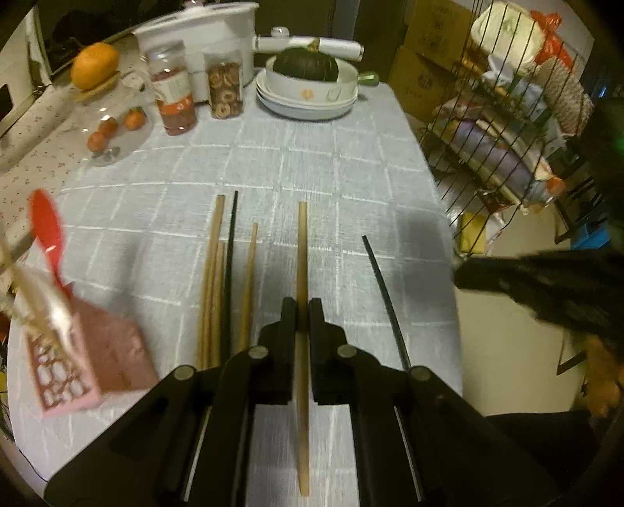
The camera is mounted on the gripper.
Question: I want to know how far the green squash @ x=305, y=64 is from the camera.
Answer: roughly 267 mm

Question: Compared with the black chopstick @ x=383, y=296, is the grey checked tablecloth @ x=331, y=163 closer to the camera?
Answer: no

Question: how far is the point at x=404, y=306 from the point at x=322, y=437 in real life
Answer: roughly 145 mm

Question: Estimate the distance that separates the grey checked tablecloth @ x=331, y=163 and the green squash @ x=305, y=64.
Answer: roughly 155 mm

